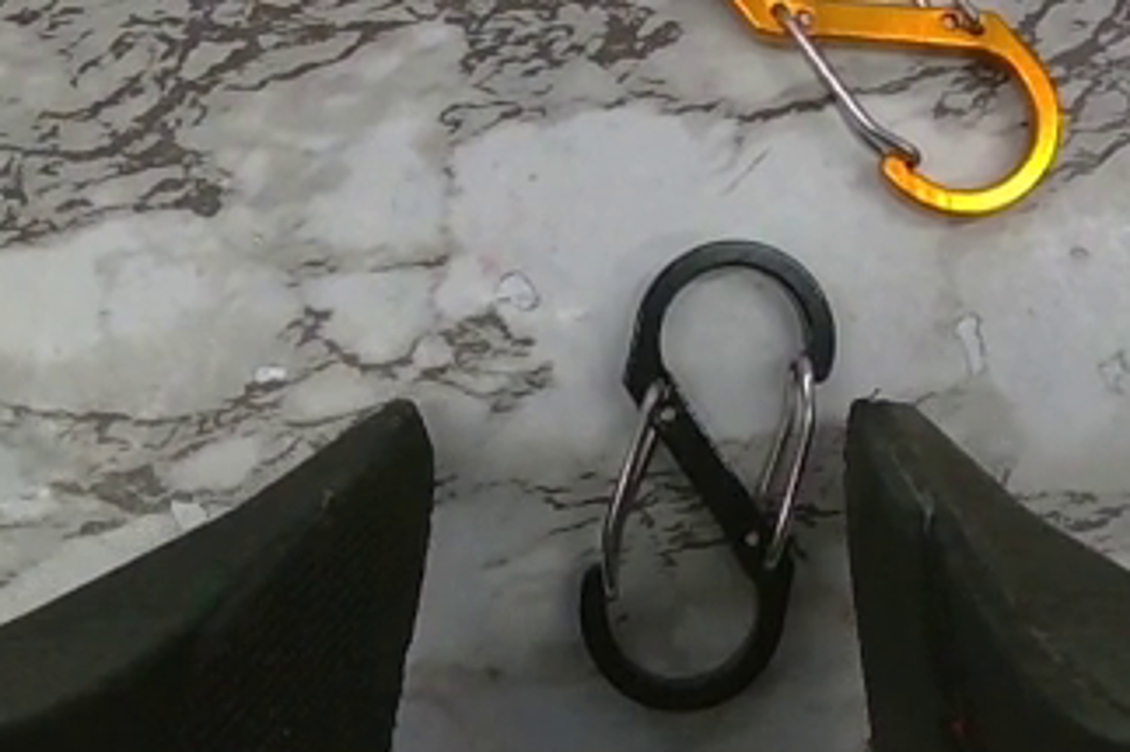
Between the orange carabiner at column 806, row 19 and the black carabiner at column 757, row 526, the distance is 57 millimeters.
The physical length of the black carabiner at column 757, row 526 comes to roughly 52 millimeters.
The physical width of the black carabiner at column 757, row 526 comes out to 19 millimeters.
